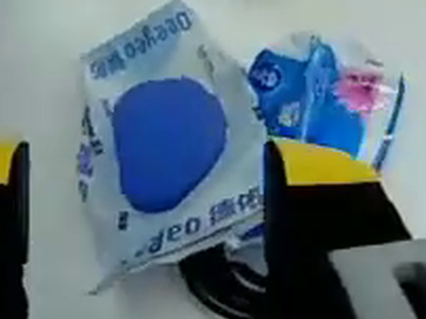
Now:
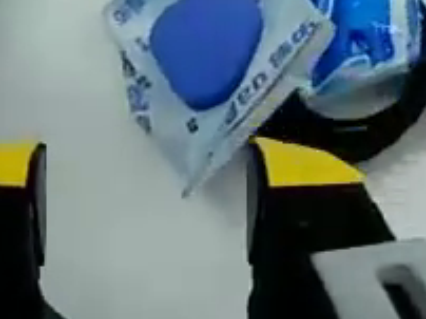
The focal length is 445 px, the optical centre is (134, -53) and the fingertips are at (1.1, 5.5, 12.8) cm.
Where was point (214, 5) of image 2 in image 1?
[185, 106]
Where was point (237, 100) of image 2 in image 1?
[167, 232]
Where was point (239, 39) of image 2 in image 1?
[195, 156]
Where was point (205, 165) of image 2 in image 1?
[119, 272]
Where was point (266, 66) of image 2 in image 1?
[204, 214]
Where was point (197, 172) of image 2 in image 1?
[108, 277]
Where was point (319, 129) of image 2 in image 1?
[230, 275]
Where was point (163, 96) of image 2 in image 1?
[108, 173]
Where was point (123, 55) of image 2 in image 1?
[86, 111]
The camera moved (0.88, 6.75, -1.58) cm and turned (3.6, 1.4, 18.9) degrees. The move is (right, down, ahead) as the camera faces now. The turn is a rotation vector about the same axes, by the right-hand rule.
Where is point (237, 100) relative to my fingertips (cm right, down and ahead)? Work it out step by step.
In image 1: (167, 232)
Lens distortion: too large to triangulate
Depth by eye ≈ 19.1 cm
Right of the camera ≈ 4.7 cm
Down from the camera ≈ 7.0 cm
Offset = (right, down, depth) − fingertips = (4.7, 7.0, 19.1) − (1.1, 5.5, 12.8) = (3.6, 1.5, 6.3) cm
Between the fingers? no
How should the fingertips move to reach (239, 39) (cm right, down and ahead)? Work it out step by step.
In image 1: (195, 156)
Lens distortion: too large to triangulate
Depth by eye ≈ 24.1 cm
Right of the camera ≈ 5.9 cm
Down from the camera ≈ 5.2 cm
Offset = (right, down, depth) − fingertips = (5.9, 5.2, 24.1) − (1.1, 5.5, 12.8) = (4.8, -0.3, 11.3) cm
Between the fingers? no
